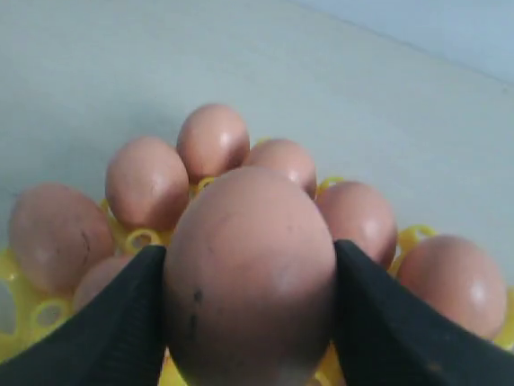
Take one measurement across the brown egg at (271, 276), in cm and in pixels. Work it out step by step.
Physical span: about 3.9 cm
Edges: (163, 276), (334, 276)
Apparent span = 334 - 163 = 171 px
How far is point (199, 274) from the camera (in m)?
0.09
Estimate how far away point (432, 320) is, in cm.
7.8
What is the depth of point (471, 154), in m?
0.32
